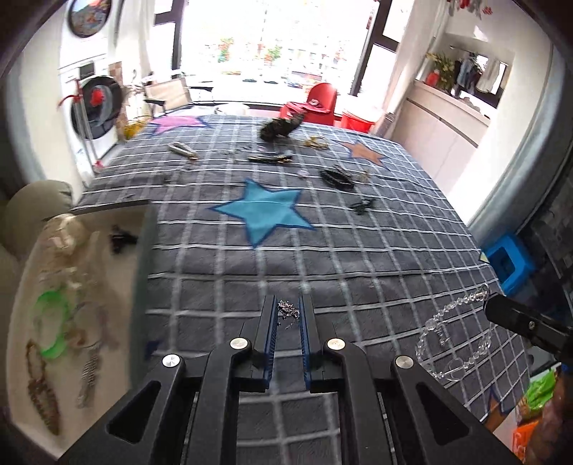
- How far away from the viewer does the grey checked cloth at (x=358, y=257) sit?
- 10.2 inches, roughly.
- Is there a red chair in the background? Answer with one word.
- Yes
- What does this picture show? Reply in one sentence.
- A robot gripper reaches over a table with a dark checked cloth, on which star shapes, hair accessories and jewellery are spread out, beside a tray of more small items, with a bright window behind.
